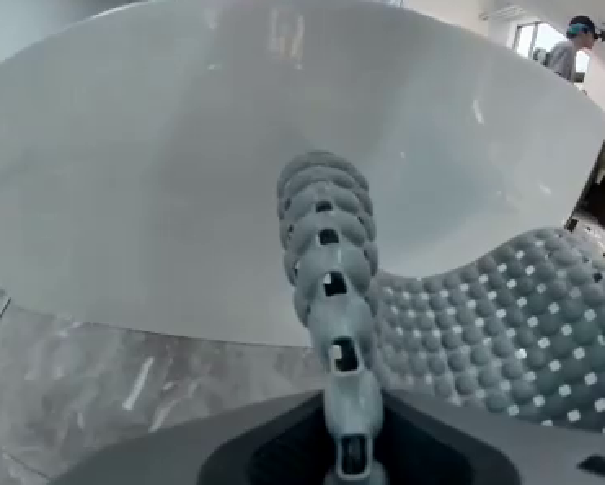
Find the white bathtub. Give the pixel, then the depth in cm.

column 162, row 160, 33 cm

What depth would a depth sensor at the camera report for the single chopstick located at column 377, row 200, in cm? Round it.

I can't spot any single chopstick.

